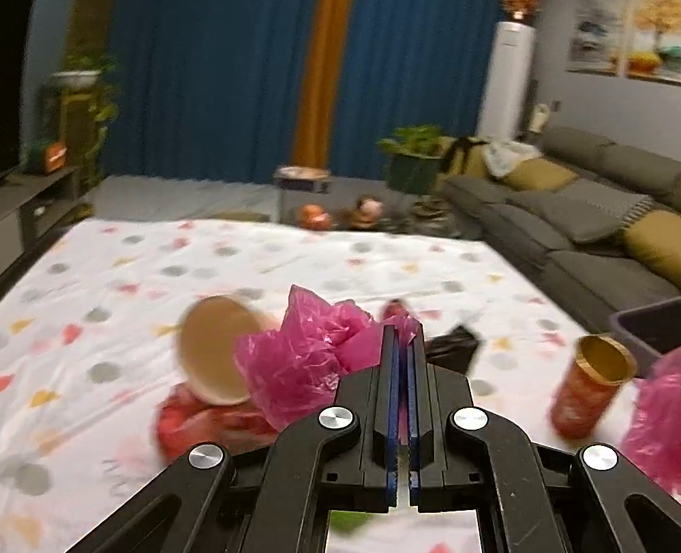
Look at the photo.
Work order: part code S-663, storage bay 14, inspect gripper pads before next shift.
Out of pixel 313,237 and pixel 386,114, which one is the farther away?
pixel 386,114

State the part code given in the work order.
S-663

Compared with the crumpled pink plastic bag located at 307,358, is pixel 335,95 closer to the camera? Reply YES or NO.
NO

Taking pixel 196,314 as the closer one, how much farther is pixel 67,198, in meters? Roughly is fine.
~1.6 metres

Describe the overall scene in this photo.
A black two-jawed gripper reaches over a table with a white cloth patterned in colourful shapes, where crumpled plastic and paper cups lie scattered. Behind it is a living room with a grey sofa, blue curtains and some potted plants.

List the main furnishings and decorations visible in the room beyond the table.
A sofa with cushions, long curtains, green plants, wall pictures, a low cabinet and a tall white unit.

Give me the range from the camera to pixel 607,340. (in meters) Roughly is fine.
~0.3 metres

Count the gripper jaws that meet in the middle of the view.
Two

